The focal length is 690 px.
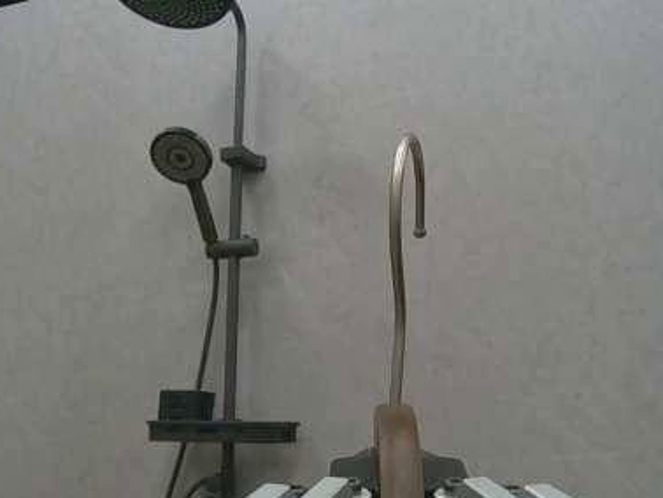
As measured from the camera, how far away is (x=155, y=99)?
1630 mm

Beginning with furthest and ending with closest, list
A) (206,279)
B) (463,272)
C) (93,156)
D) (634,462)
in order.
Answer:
(93,156), (206,279), (463,272), (634,462)

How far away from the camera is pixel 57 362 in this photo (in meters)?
1.575

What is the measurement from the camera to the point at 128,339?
4.979 ft

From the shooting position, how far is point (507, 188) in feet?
4.209

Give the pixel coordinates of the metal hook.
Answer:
[399,228]

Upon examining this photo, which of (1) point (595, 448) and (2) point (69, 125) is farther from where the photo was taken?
(2) point (69, 125)

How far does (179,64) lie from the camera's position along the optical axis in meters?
1.626

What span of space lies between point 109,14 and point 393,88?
0.773m

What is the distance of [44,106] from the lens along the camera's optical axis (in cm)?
175.1

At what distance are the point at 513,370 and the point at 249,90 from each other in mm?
825

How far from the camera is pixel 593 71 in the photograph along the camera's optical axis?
1.273 metres

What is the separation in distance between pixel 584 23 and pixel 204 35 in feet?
2.694

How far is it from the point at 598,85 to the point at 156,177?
37.19 inches

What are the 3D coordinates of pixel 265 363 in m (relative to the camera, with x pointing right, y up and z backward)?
(-0.132, -0.234, -1.386)

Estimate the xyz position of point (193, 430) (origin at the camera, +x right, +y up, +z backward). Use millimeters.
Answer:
(-256, -340, -1268)

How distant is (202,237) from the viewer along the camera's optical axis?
1505mm

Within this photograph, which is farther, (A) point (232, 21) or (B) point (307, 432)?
(A) point (232, 21)
